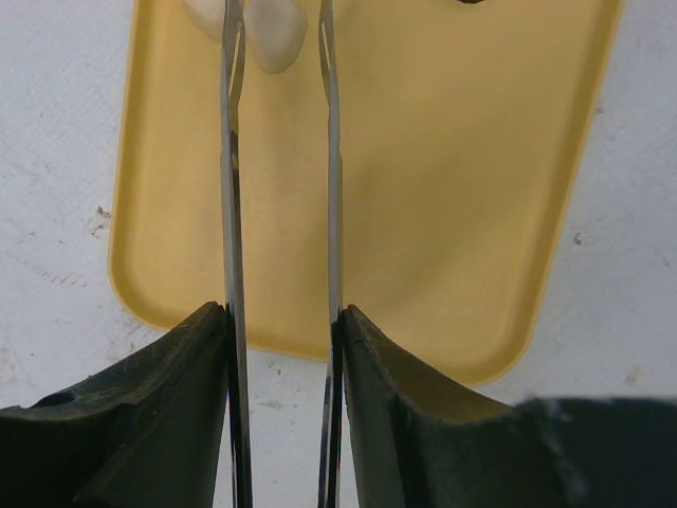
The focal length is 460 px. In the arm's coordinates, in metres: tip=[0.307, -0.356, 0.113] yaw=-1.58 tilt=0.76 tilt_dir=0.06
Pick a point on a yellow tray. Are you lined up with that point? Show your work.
Yellow tray: pixel (470, 78)
Where the gripper would land if lowered vertically: (302, 267)
Offset right in the picture: about 0.081 m
Offset up in the picture: about 0.095 m
Picture right, in the arm's axes = (cos(yaw), sin(yaw)) = (cos(-1.58), sin(-1.58)) = (-0.009, -1.000)
Picture up, in the arm's axes = (-sin(yaw), cos(yaw)) = (1.000, -0.009)
Move = offset right * picture right + offset up * picture up = 0.081 * (-0.009, -1.000) + 0.095 * (1.000, -0.009) = (0.094, -0.082) m
Goal = tip + move = (0.307, -0.356) + (0.094, -0.082) = (0.401, -0.438) m
Distance to move = sqrt(0.094^2 + (-0.082)^2) = 0.125 m
Lined up (within 0.02 m)? 0.125 >= 0.02, so no
